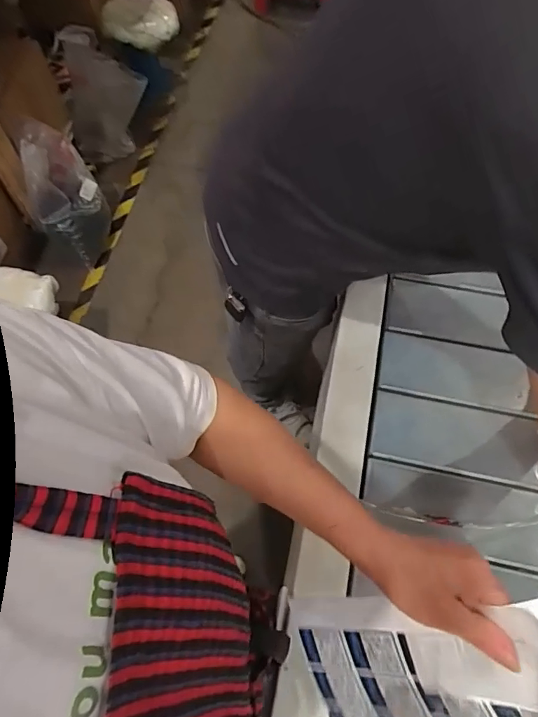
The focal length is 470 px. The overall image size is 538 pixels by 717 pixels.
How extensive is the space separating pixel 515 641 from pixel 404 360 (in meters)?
0.433

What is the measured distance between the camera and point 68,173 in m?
1.569

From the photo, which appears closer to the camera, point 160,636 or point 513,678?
point 160,636

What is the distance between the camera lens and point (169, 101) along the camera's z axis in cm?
203.6

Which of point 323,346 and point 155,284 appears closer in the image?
point 323,346

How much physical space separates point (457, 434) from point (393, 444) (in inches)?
3.51

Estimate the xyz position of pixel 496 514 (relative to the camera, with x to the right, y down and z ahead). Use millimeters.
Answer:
(287, 198, 597)

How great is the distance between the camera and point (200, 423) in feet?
1.228

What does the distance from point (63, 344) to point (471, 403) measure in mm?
576

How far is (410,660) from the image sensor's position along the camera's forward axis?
373mm

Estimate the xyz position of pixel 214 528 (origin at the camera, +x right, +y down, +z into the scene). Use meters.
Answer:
(-0.035, 0.108, 0.300)

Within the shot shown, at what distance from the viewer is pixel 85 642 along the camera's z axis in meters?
0.206

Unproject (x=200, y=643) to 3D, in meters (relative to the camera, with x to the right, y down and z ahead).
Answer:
(-0.039, 0.161, 0.267)

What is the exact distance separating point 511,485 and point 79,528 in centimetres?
58.0

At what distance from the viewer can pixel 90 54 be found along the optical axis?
1.752m

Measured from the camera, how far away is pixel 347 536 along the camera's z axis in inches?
13.61

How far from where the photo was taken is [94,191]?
5.331ft

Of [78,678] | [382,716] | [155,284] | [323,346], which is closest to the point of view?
[78,678]

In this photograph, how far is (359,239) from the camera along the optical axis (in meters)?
0.447

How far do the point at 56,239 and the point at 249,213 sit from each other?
4.302 ft

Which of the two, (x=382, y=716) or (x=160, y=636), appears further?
(x=382, y=716)

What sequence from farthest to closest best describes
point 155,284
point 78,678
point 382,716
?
1. point 155,284
2. point 382,716
3. point 78,678

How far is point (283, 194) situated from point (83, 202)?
4.473ft
